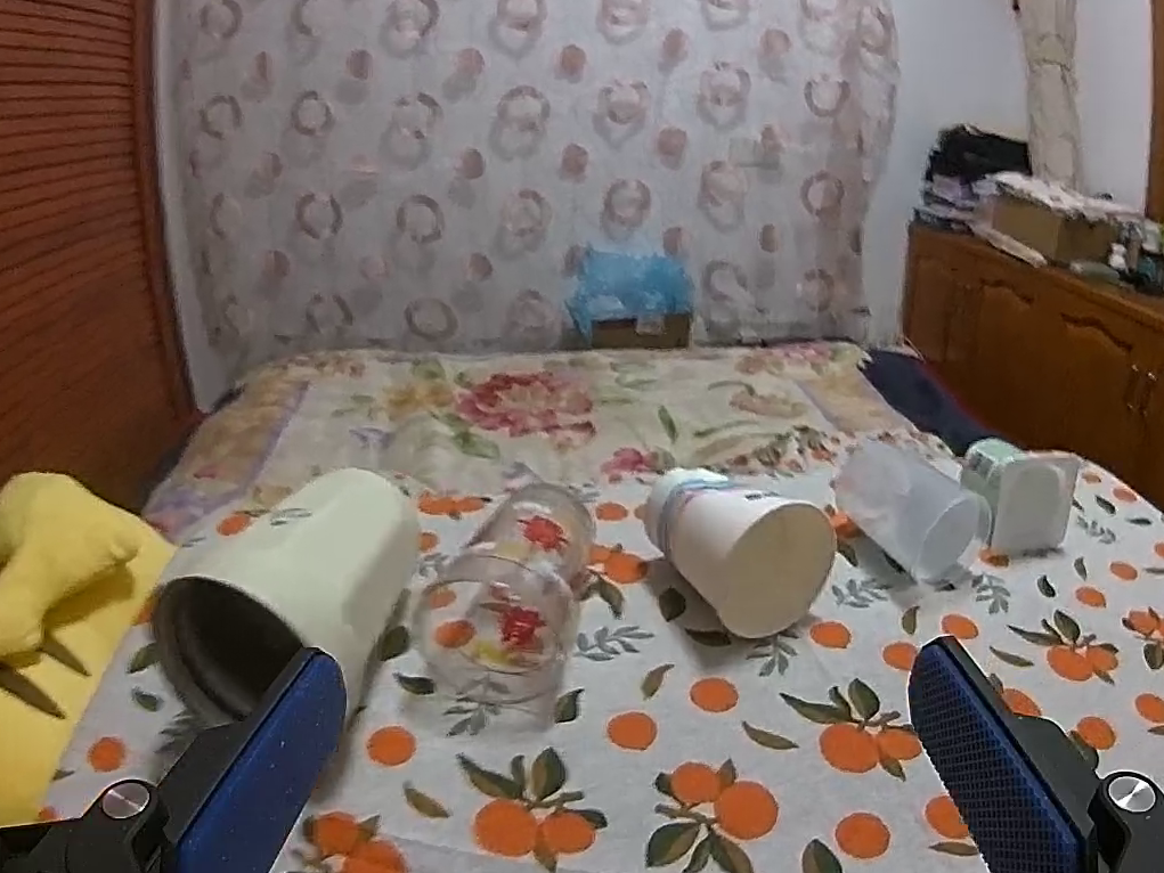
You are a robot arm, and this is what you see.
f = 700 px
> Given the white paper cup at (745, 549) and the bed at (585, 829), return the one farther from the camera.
The white paper cup
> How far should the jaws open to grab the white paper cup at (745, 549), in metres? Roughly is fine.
0.06 metres
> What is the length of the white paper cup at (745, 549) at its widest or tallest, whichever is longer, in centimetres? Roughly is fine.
10 centimetres
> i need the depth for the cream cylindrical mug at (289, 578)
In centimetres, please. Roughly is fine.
24 centimetres
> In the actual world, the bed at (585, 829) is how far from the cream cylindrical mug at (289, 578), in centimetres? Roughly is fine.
14 centimetres
